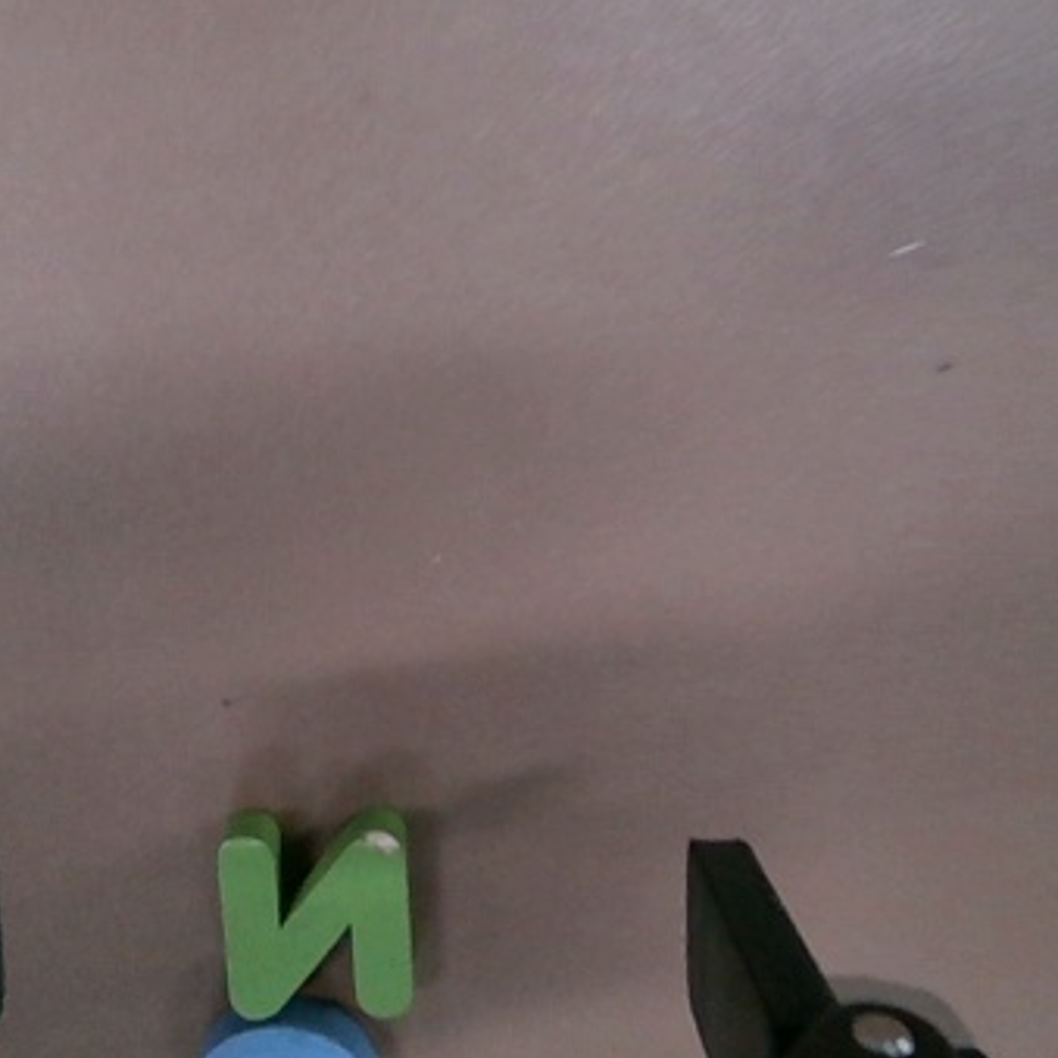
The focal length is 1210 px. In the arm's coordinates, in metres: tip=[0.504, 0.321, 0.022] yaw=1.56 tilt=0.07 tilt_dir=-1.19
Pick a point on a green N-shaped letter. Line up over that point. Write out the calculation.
Green N-shaped letter: pixel (357, 894)
Spot straight below the gripper: (365, 777)
Error right in the picture ≈ -0.001 m
Error up in the picture ≈ -0.016 m
Picture right, in the arm's axes = (cos(yaw), sin(yaw)) = (cos(1.56), sin(1.56)) = (0.011, 1.000)
Picture up, in the arm's axes = (-sin(yaw), cos(yaw)) = (-1.000, 0.011)
Move = error right × picture right + error up × picture up = -0.001 × (0.011, 1.000) + (-0.016) × (-1.000, 0.011) = (0.016, -0.001) m
Goal = tip + move = (0.504, 0.321) + (0.016, -0.001) = (0.520, 0.320) m
Length of the move = √(0.016² + (-0.001)²) = 0.016 m
Already lined up (within 0.02 m)? 0.016 < 0.02, so yes
